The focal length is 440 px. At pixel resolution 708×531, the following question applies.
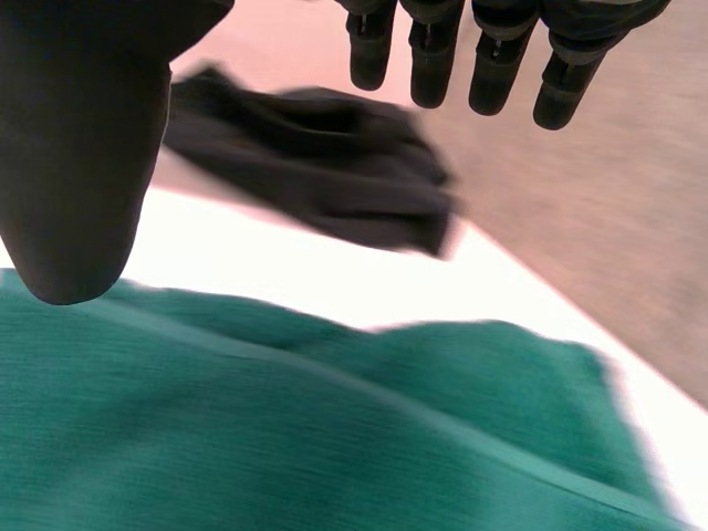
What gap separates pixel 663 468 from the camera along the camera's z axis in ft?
1.205

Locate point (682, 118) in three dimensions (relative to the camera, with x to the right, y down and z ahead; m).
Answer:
(0.448, -0.193, 0.582)

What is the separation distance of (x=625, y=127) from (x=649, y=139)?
3.9 centimetres

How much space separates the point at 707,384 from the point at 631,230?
21.9 cm

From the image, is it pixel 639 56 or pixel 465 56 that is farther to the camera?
pixel 465 56

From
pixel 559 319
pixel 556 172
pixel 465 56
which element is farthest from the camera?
pixel 465 56

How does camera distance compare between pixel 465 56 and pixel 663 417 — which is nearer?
pixel 663 417

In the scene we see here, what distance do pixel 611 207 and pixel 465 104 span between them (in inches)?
13.31

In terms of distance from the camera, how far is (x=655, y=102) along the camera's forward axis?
606mm

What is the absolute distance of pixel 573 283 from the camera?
0.674 m

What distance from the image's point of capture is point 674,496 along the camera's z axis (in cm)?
33.8

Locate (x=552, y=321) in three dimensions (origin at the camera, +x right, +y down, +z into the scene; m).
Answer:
(0.261, 0.077, 0.559)

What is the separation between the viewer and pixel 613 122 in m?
0.643

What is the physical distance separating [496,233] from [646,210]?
23.1 centimetres

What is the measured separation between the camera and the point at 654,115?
60.6cm

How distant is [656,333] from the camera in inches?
23.29

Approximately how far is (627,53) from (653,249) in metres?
0.291

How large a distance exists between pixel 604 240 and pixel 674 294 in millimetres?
115

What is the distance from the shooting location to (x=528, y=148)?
73.9 cm

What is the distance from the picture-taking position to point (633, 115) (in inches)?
24.62

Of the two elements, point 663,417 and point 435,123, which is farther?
point 435,123

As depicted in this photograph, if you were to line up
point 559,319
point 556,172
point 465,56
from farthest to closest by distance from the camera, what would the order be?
point 465,56
point 556,172
point 559,319

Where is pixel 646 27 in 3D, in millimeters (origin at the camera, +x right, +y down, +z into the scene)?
(424, -336, 618)
